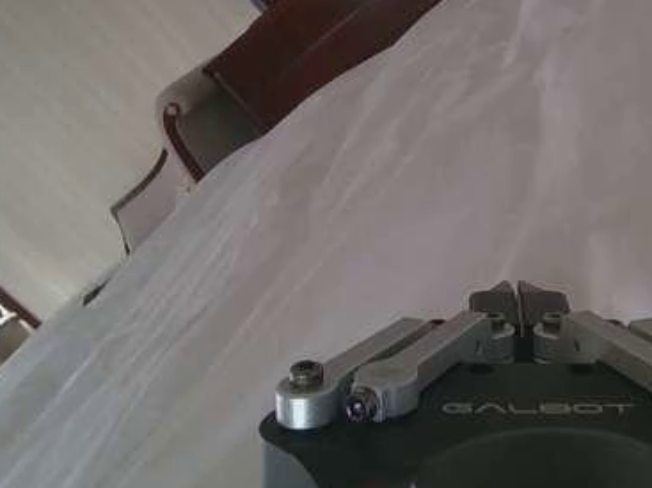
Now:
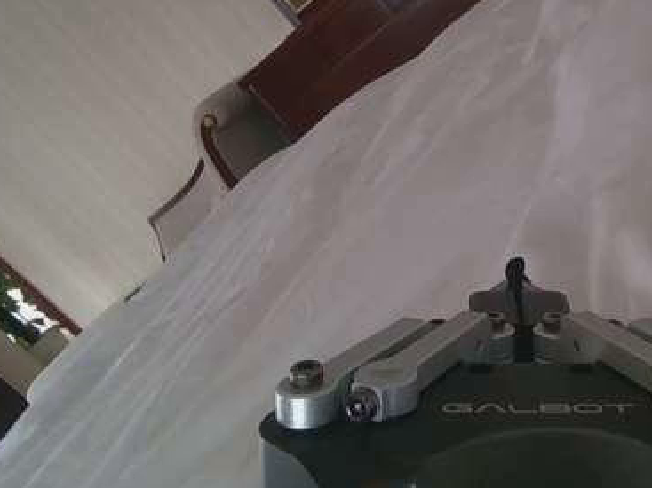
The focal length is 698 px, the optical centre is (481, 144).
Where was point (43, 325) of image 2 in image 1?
[1, 317]
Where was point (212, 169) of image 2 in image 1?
[176, 159]
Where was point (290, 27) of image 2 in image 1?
[256, 12]
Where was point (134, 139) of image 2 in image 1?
[94, 127]
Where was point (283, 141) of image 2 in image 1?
[252, 131]
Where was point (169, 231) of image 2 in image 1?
[133, 222]
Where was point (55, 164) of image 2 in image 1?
[11, 152]
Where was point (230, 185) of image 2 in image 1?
[196, 177]
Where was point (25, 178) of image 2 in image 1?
out of view
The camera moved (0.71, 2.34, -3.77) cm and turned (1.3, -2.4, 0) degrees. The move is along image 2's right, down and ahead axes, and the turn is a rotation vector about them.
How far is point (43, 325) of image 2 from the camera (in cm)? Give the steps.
In image 1: (1, 317)
Lens distortion: small
Without the rotation = (1, 317) rotated by (-1.3, 2.4, 0) degrees = (40, 329)
Parallax in y = 329 - 325 = 4 px, too small to triangulate
Depth by eye ≈ 457.9 cm
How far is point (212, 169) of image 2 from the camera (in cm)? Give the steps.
In image 1: (176, 159)
Lens distortion: small
Without the rotation = (176, 159) rotated by (-1.3, 2.4, 0) degrees = (210, 174)
Parallax in y = 174 - 169 = 5 px, too small to triangulate
Depth by eye ≈ 298.7 cm
